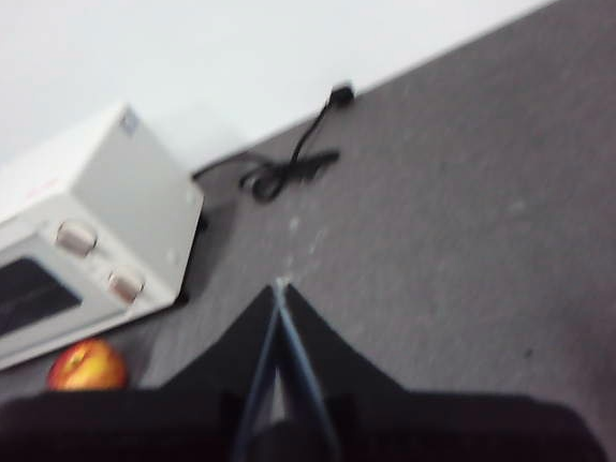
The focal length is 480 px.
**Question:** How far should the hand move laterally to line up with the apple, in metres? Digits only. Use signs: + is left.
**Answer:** 0.188

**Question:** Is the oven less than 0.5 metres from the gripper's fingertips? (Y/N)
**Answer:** Y

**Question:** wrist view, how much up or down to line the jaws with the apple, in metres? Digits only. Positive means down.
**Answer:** 0.249

